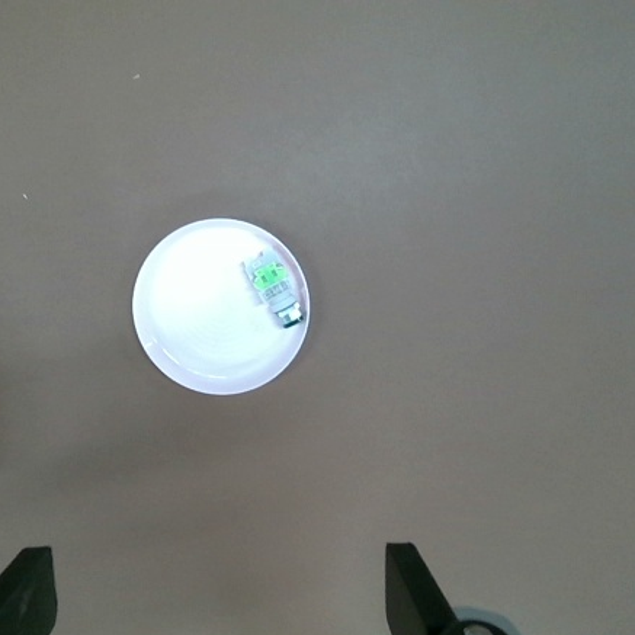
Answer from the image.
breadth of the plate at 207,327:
18.3 centimetres.
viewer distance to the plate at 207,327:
60.4 centimetres.
